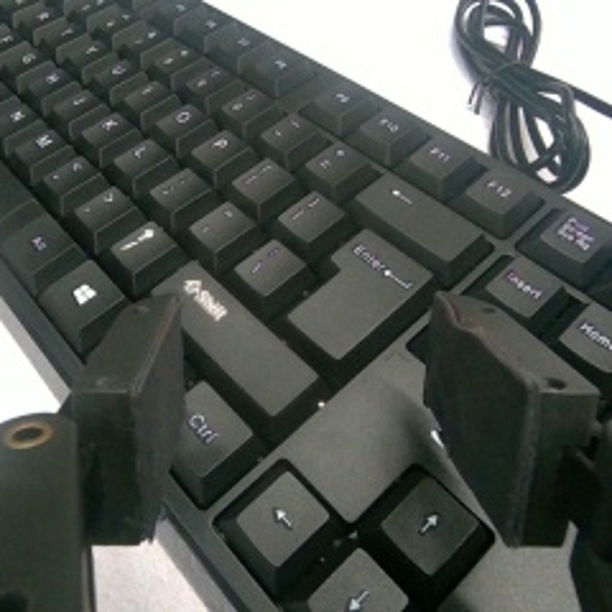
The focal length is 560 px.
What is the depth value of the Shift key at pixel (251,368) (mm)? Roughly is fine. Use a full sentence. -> Measured from the camera, the Shift key at pixel (251,368) is 123 mm away.
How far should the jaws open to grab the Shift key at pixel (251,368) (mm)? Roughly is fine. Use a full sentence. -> Width-wise, the Shift key at pixel (251,368) comes in at 17 mm.
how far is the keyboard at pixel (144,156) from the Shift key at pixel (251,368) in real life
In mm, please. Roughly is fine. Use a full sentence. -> The vector from the Shift key at pixel (251,368) to the keyboard at pixel (144,156) has a length of 78 mm.
